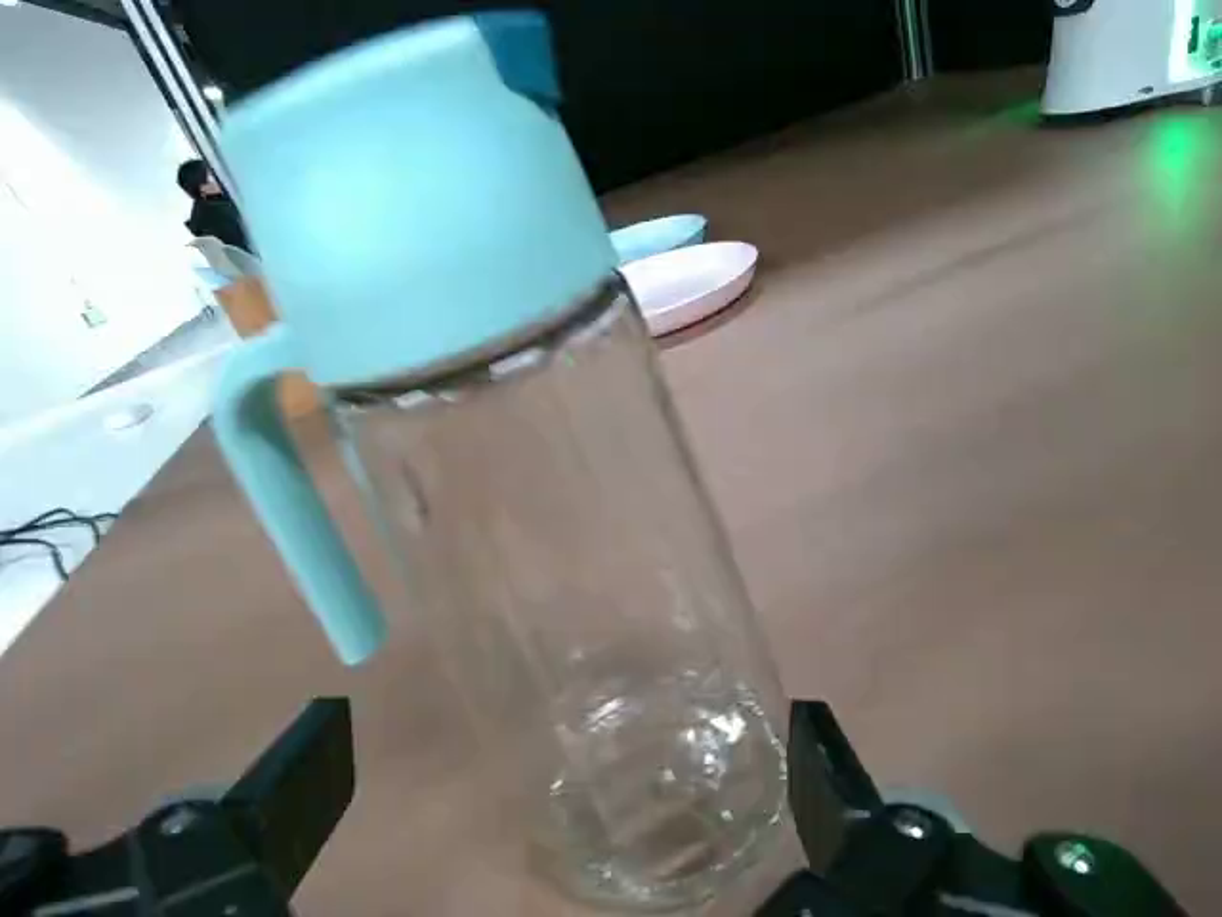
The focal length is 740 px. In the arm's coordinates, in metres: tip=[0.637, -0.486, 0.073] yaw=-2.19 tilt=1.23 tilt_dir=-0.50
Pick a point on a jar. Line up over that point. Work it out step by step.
Jar: at (571, 631)
Spot straight below the gripper: (575, 709)
Gap right in the picture ≈ 0.006 m
Gap up in the picture ≈ 0.004 m
Picture right, in the arm's axes = (cos(yaw), sin(yaw)) = (cos(-2.19), sin(-2.19)) = (-0.580, -0.814)
Picture up, in the arm's axes = (-sin(yaw), cos(yaw)) = (0.814, -0.580)
Move = gap right × picture right + gap up × picture up = 0.006 × (-0.580, -0.814) + 0.004 × (0.814, -0.580) = (0.000, -0.007) m
New position = tip + move = (0.637, -0.486) + (0.000, -0.007) = (0.637, -0.493) m
Length of the move = √(0.000² + (-0.007)²) = 0.007 m
Lined up before moving (within 0.02 m)? 0.007 < 0.02, so yes
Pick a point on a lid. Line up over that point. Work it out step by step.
Lid: at (413, 191)
Spot straight below the gripper: (575, 709)
Gap right in the picture ≈ 0.011 m, after correcting for the viewing angle (in raw pixels, the point is left of the landing spot)
Gap up in the picture ≈ 0.013 m
Picture right, in the arm's axes = (cos(yaw), sin(yaw)) = (cos(-2.19), sin(-2.19)) = (-0.580, -0.814)
Picture up, in the arm's axes = (-sin(yaw), cos(yaw)) = (0.814, -0.580)
Move = gap right × picture right + gap up × picture up = 0.011 × (-0.580, -0.814) + 0.013 × (0.814, -0.580) = (0.004, -0.016) m
New position = tip + move = (0.637, -0.486) + (0.004, -0.016) = (0.641, -0.502) m
Length of the move = √(0.004² + (-0.016)²) = 0.016 m
Lined up before moving (within 0.02 m)? 0.016 < 0.02, so yes
